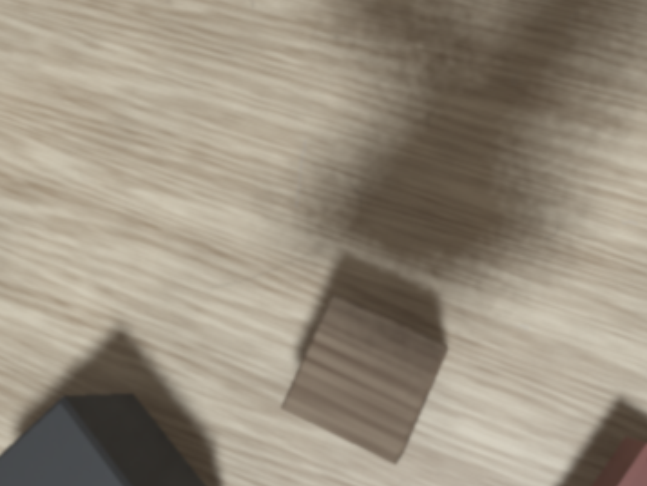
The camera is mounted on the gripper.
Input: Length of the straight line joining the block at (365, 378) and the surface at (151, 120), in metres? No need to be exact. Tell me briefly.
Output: Roughly 0.13 m.
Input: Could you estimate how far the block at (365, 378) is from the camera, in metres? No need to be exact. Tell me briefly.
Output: Close to 0.21 m.
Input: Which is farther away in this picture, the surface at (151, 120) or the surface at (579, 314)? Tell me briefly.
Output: The surface at (151, 120), by depth.
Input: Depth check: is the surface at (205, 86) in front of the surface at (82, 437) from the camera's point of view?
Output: no
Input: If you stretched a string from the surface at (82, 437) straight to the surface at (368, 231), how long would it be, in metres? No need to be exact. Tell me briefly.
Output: It's about 0.11 m.
